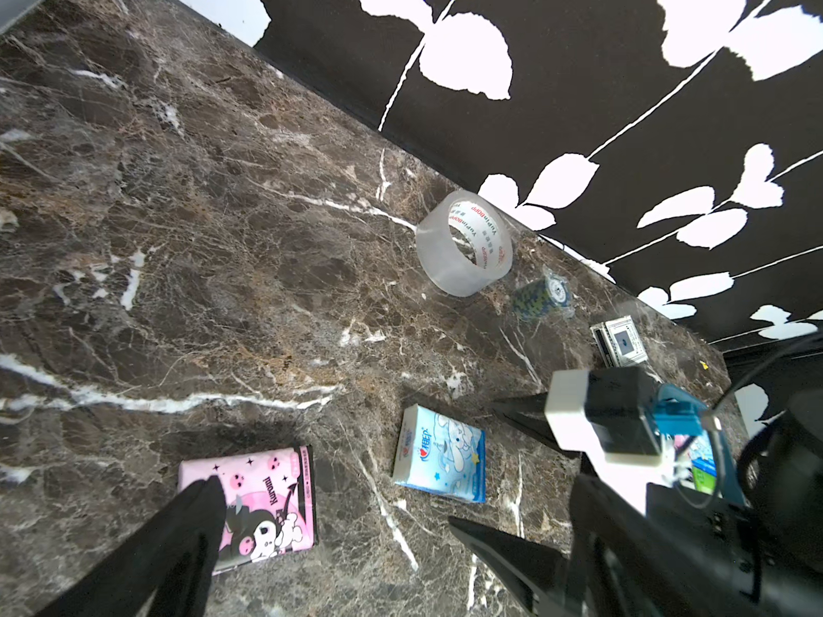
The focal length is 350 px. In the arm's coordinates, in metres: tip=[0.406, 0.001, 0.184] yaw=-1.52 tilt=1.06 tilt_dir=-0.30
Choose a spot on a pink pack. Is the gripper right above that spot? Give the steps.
Pink pack: pixel (266, 481)
Spot straight below the gripper: (279, 496)
Gap right in the image ≈ -0.008 m
Gap up in the image ≈ 0.007 m
Image right, in the arm's axes = (cos(yaw), sin(yaw)) = (cos(-1.52), sin(-1.52)) = (0.051, -0.999)
Image up, in the arm's axes = (-sin(yaw), cos(yaw)) = (0.999, 0.051)
Move = gap right × image right + gap up × image up = -0.008 × (0.051, -0.999) + 0.007 × (0.999, 0.051) = (0.007, 0.008) m
Target = tip + move = (0.406, 0.001) + (0.007, 0.008) = (0.413, 0.009) m
Distance to move = √(0.007² + 0.008²) = 0.011 m
Lined up (within 0.02 m)? 0.011 < 0.02, so yes
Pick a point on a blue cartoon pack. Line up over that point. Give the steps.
Blue cartoon pack: pixel (441, 446)
Spot straight below the gripper: (279, 496)
Gap right in the image ≈ 0.119 m
Gap up in the image ≈ 0.032 m
Image right, in the arm's axes = (cos(yaw), sin(yaw)) = (cos(-1.52), sin(-1.52)) = (0.051, -0.999)
Image up, in the arm's axes = (-sin(yaw), cos(yaw)) = (0.999, 0.051)
Move = gap right × image right + gap up × image up = 0.119 × (0.051, -0.999) + 0.032 × (0.999, 0.051) = (0.038, -0.117) m
Target = tip + move = (0.406, 0.001) + (0.038, -0.117) = (0.444, -0.116) m
Distance to move = √(0.038² + (-0.117)²) = 0.123 m
Lined up before moving (within 0.02 m)? 0.123 ≥ 0.02, so no
